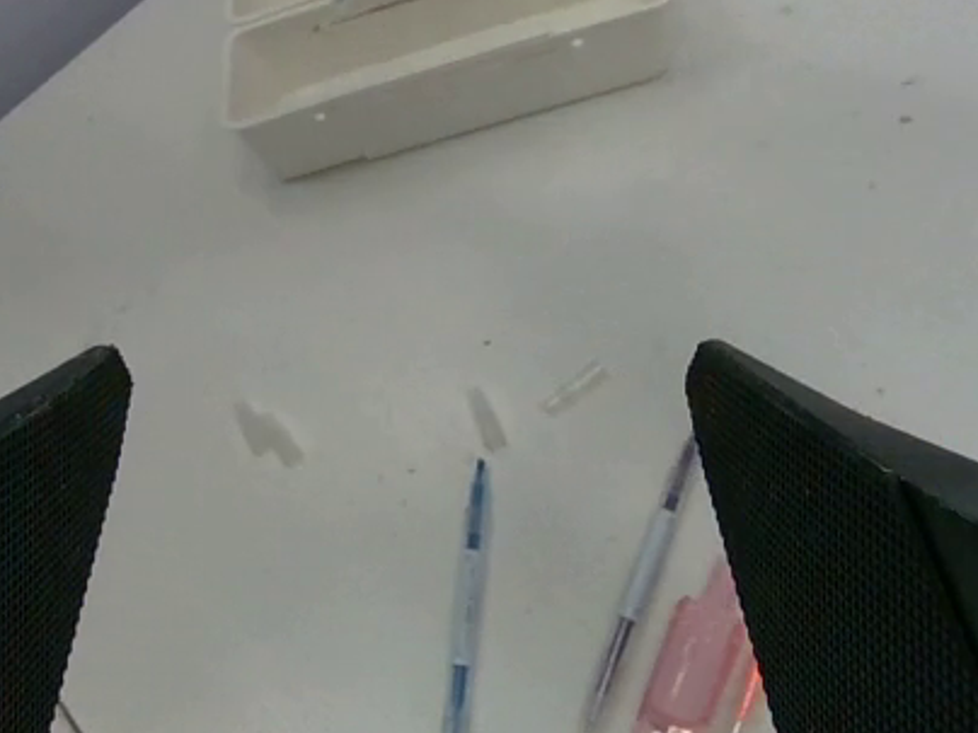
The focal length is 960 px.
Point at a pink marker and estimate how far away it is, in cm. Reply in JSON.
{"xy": [705, 635], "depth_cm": 37.0}
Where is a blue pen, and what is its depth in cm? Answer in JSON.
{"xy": [475, 545], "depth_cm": 42.0}
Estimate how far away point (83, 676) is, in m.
0.443
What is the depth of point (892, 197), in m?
0.467
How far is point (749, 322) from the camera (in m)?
0.450
